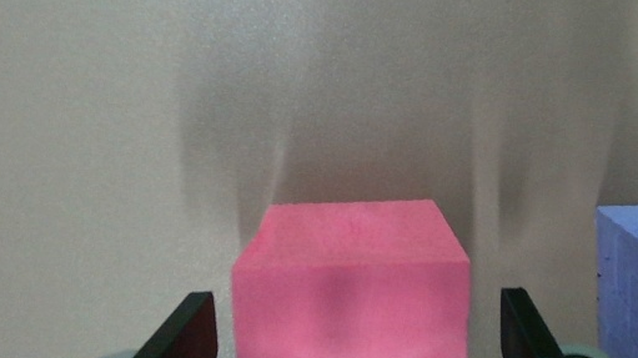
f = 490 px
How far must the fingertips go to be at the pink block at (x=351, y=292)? Approximately 5.1 cm.
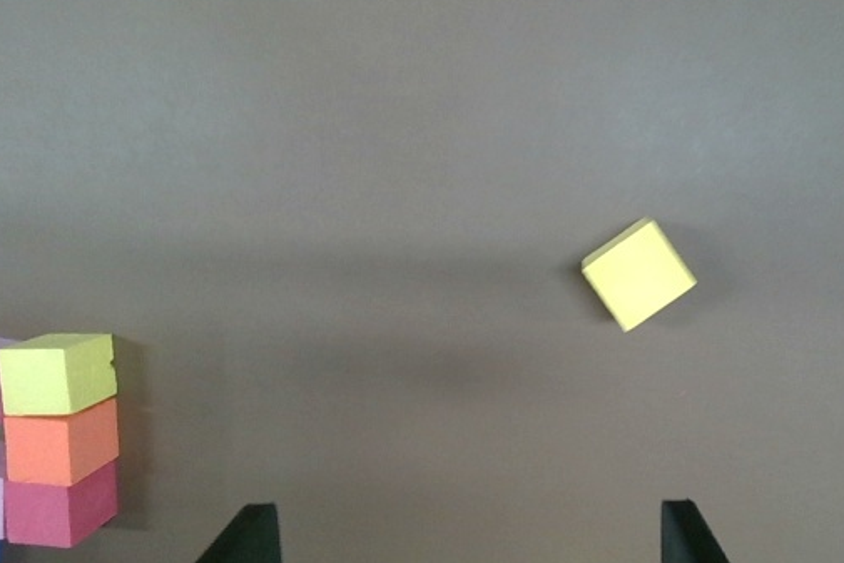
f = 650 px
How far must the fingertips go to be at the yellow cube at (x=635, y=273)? Approximately 35.4 cm.
